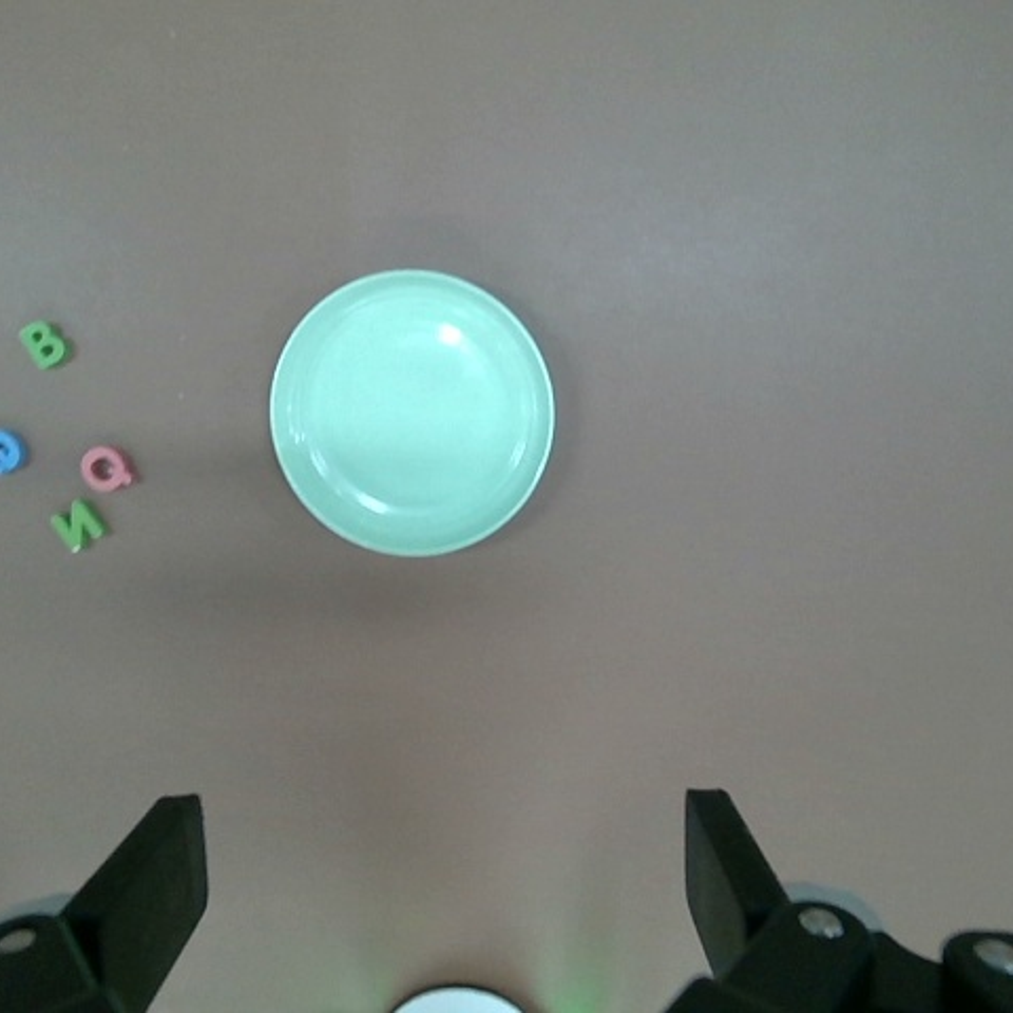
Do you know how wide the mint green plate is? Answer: About 19.7 centimetres.
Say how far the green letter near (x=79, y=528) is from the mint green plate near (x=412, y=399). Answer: About 27.2 centimetres.
